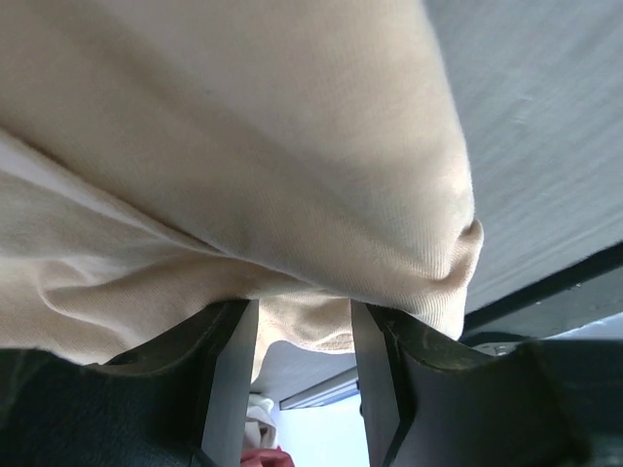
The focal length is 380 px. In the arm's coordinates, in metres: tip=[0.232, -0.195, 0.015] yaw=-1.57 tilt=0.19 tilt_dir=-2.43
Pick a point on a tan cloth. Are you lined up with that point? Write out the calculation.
Tan cloth: at (201, 151)
Where the gripper would land: (303, 282)
Offset right in the picture ≈ -0.023 m
Offset up in the picture ≈ 0.069 m
Picture right, in the arm's axes = (cos(yaw), sin(yaw)) = (cos(-1.57), sin(-1.57)) = (0.001, -1.000)
Picture up, in the arm's axes = (-sin(yaw), cos(yaw)) = (1.000, 0.001)
Move = offset right × picture right + offset up × picture up = -0.023 × (0.001, -1.000) + 0.069 × (1.000, 0.001) = (0.069, 0.023) m
Target = tip + move = (0.232, -0.195) + (0.069, 0.023) = (0.301, -0.172) m
Length of the move = √(0.069² + 0.023²) = 0.073 m
Lined up (within 0.02 m)? 0.073 ≥ 0.02, so no
